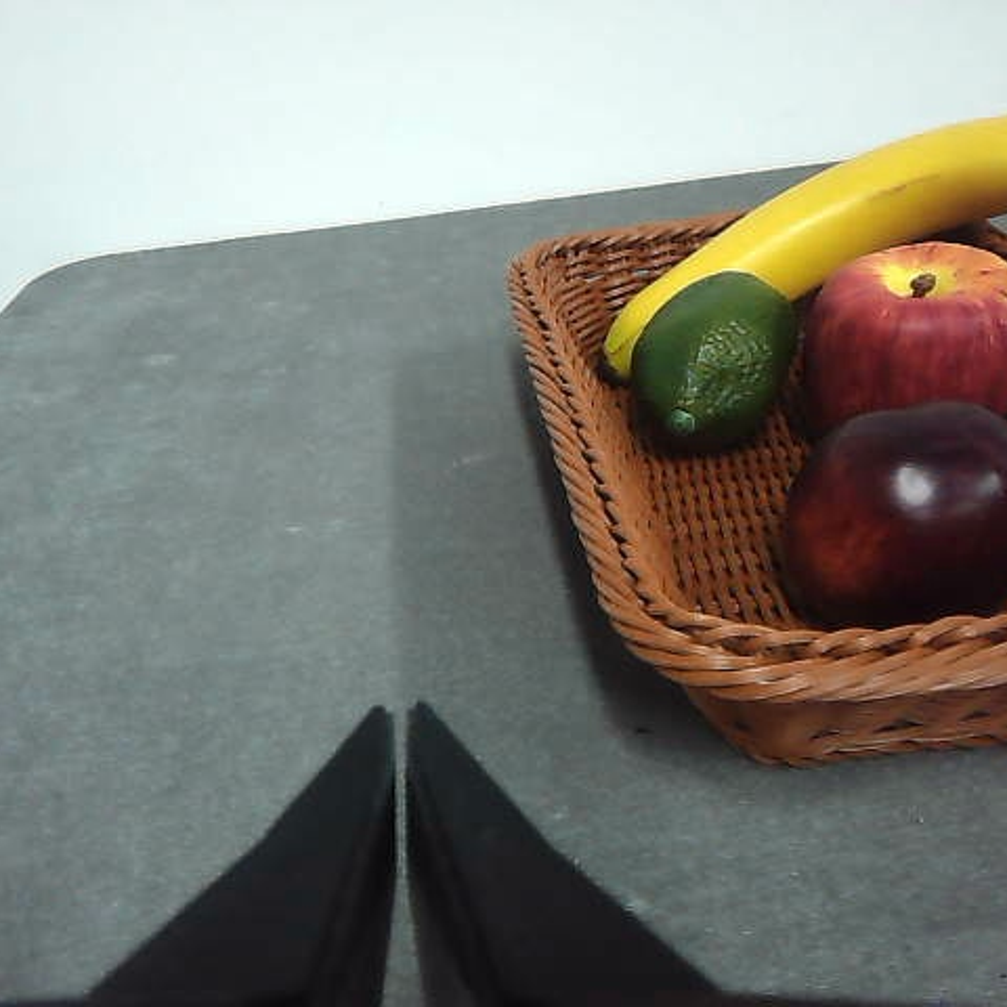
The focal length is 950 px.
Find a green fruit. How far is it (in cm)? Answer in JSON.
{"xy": [714, 355], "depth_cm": 33.7}
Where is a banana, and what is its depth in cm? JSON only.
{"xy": [976, 168], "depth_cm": 35.9}
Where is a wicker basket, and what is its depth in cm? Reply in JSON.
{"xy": [676, 533], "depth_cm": 32.7}
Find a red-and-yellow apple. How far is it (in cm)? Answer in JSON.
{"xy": [919, 324], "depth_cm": 30.2}
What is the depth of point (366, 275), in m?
0.62
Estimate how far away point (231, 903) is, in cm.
7.8
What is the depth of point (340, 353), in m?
0.52
